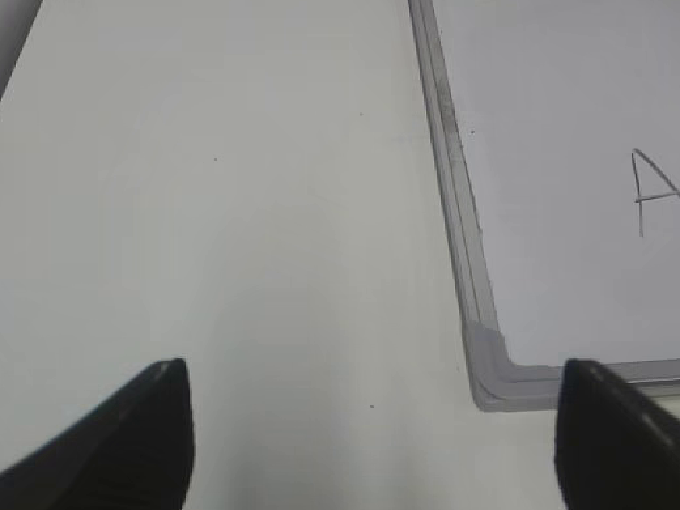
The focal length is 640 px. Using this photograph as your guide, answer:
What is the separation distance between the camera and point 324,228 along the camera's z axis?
0.440 metres

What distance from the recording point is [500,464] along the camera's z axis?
33.9cm

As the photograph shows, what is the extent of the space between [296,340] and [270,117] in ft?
0.664

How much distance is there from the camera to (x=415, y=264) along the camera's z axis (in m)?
0.416

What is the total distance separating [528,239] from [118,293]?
267 millimetres

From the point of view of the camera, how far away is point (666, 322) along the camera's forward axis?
37.0cm

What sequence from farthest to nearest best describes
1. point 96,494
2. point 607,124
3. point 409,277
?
point 607,124, point 409,277, point 96,494

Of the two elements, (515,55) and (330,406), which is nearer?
(330,406)

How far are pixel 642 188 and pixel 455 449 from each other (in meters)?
0.220

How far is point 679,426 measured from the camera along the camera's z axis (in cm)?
9.2

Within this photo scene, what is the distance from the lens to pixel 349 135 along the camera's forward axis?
49.0 cm

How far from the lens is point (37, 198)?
477mm

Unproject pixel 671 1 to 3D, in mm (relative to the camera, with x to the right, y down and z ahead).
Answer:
(284, -217, 546)

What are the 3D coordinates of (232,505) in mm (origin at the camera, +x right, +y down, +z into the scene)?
(-56, 129, 339)

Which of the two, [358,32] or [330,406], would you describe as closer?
[330,406]

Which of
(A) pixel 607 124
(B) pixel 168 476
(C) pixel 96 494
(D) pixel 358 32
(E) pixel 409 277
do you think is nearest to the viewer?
(C) pixel 96 494

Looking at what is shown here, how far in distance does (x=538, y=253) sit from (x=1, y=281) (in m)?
0.351

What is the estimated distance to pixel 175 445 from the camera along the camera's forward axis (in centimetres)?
11.2

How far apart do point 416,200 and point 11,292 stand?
0.907 ft

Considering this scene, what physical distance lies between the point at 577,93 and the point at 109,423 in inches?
18.63

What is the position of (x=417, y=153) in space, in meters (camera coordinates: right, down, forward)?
(0.058, -0.075, 0.473)

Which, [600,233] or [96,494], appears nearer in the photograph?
[96,494]

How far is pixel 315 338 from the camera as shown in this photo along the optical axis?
391 millimetres
